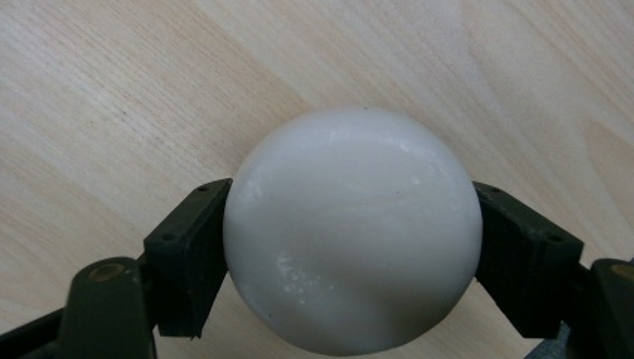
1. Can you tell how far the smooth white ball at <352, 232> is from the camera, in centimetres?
7.2 centimeters
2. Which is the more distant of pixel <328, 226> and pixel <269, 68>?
Pixel <269, 68>
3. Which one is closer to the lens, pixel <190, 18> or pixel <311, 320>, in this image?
Pixel <311, 320>
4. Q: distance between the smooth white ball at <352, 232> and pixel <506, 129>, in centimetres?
9.3 centimeters
